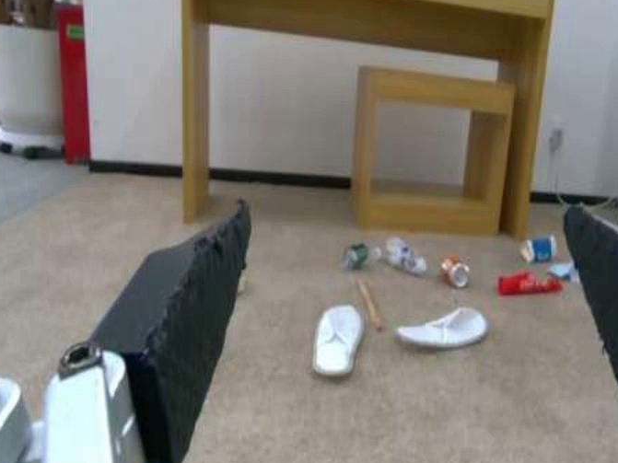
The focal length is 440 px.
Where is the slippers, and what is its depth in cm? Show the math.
Pixel: (338, 341)
Opposite edges: (315, 336), (359, 344)
Size in the image = √((359 − 315)² + (344 − 336)²) = 45 px
True size ≈ 9.9 cm
Distance = focal length × true size ÷ size in the image = 440 × 9.9 ÷ 45 = 96.8 cm
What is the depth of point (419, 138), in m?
2.31
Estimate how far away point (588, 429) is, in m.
0.83
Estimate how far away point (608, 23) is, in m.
2.39
